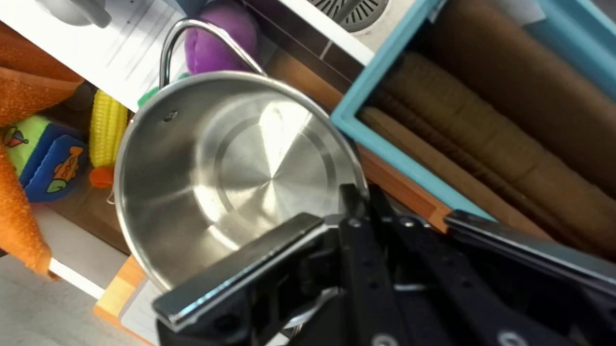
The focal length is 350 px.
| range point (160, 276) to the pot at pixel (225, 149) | 8 cm. |
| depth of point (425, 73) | 20 cm. |
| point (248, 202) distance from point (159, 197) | 5 cm. |
